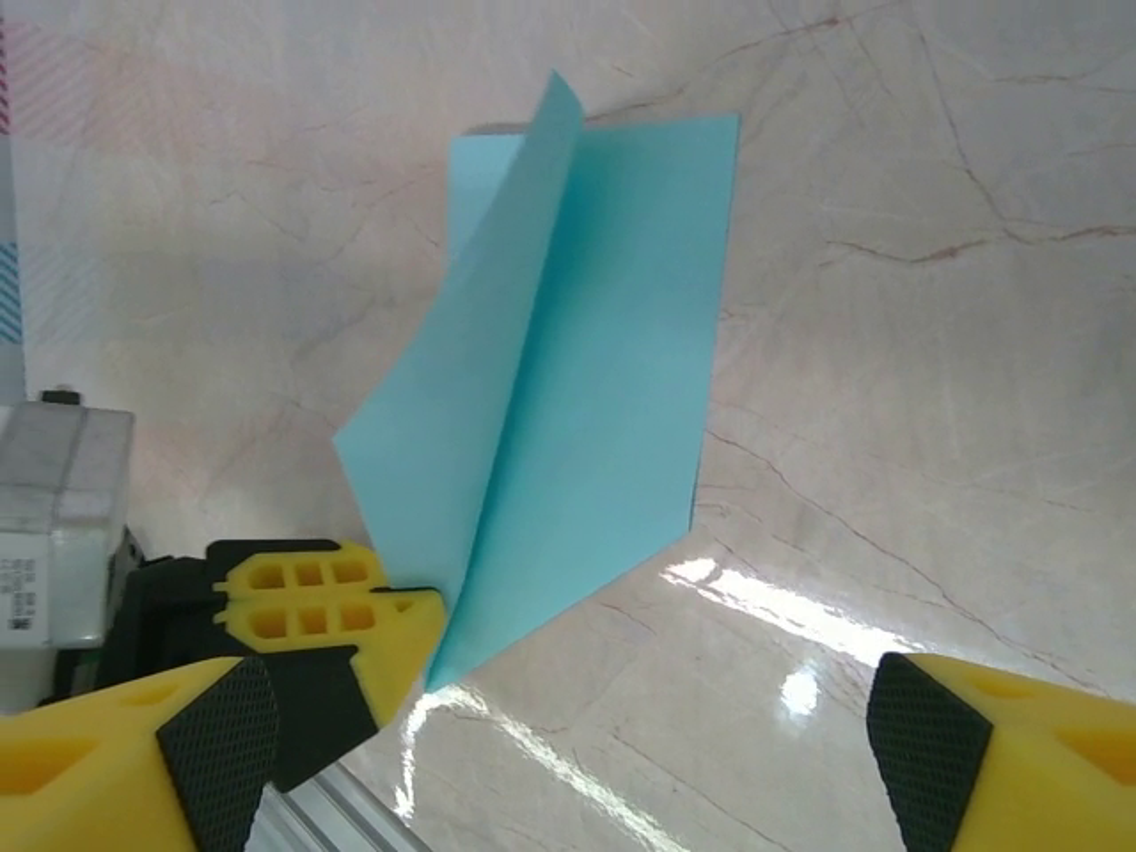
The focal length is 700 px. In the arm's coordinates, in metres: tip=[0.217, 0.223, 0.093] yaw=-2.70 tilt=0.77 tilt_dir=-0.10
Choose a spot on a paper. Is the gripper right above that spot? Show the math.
Paper: pixel (593, 403)
Where the gripper would land: (808, 553)
Gap right in the image ≈ -0.061 m
Gap up in the image ≈ 0.033 m
Image right, in the arm's axes = (cos(yaw), sin(yaw)) = (cos(-2.70), sin(-2.70)) = (-0.904, -0.427)
Image up, in the arm's axes = (-sin(yaw), cos(yaw)) = (0.427, -0.904)
Move = gap right × image right + gap up × image up = -0.061 × (-0.904, -0.427) + 0.033 × (0.427, -0.904) = (0.069, -0.004) m
Goal = tip + move = (0.217, 0.223) + (0.069, -0.004) = (0.286, 0.219) m
Distance to move = √(0.069² + (-0.004)²) = 0.069 m
Lined up (within 0.02 m)? 0.069 ≥ 0.02, so no
